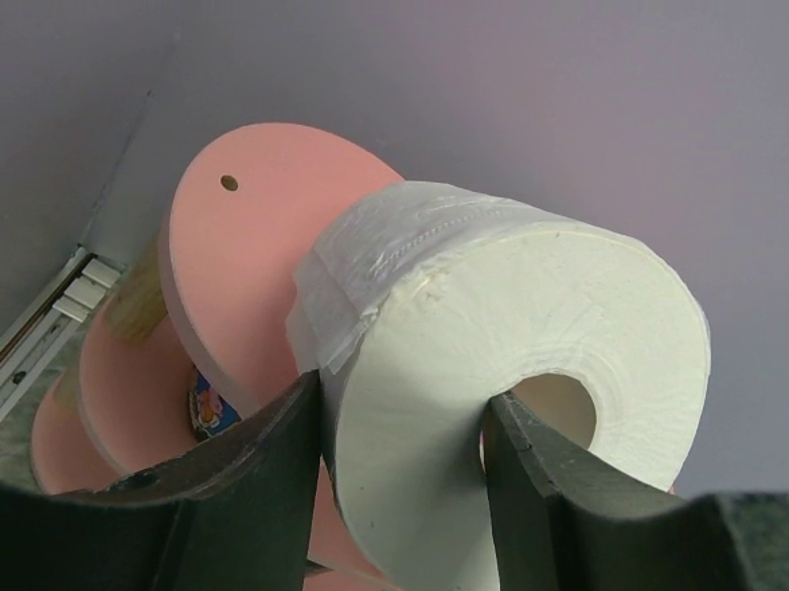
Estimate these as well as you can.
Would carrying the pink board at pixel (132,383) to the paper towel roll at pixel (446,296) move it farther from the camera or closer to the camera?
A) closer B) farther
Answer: A
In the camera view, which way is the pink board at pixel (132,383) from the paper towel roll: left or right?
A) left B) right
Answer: A
